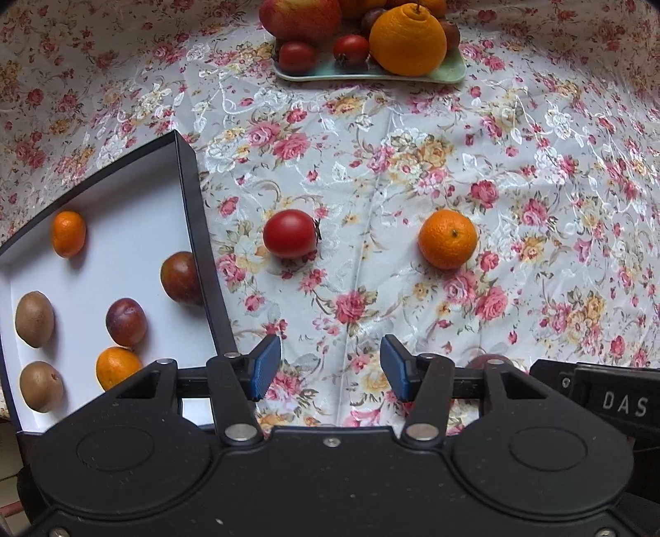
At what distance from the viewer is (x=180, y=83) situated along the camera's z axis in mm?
252

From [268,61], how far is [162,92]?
0.119 meters

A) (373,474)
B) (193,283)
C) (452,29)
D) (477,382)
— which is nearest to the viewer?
(373,474)

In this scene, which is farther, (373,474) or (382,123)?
(382,123)

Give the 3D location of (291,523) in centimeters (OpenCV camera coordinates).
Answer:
(-0.7, 4.1, 3.7)

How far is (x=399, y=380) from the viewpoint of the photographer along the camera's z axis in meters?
0.103

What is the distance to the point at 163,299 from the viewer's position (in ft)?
0.698

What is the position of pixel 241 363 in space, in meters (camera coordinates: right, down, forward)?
(-0.032, 0.033, 0.102)

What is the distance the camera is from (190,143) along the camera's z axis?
23.7 cm

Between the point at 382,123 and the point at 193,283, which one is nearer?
the point at 193,283

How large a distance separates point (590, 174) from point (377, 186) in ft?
0.748

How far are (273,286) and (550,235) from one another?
0.749ft

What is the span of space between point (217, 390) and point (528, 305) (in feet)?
0.734

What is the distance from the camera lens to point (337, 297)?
8.32 inches

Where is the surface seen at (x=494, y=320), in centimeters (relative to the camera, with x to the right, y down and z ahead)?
(11.9, 3.8, 20.4)

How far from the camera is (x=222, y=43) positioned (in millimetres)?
258

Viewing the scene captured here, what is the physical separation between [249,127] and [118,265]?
0.538ft

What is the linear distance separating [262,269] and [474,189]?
6.73 inches

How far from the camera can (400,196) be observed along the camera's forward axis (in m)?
0.220

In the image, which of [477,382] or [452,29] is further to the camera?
[452,29]

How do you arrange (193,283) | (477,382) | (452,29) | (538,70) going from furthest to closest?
(538,70), (452,29), (193,283), (477,382)

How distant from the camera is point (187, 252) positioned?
0.196 metres

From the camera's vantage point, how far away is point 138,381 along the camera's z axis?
2.97 inches
